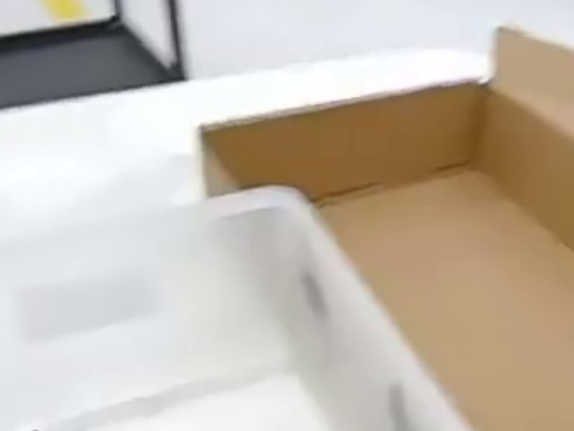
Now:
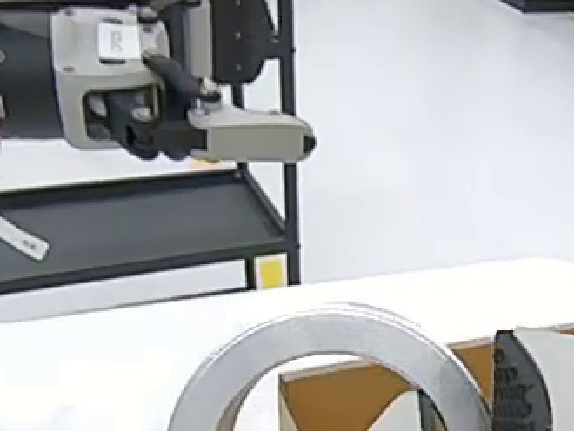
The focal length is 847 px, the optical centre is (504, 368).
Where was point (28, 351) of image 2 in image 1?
out of view
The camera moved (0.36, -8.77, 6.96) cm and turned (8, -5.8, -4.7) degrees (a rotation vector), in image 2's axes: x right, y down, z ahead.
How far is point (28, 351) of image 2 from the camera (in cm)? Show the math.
Match in image 1: out of view, so can't triangulate
Depth ≈ 57.1 cm
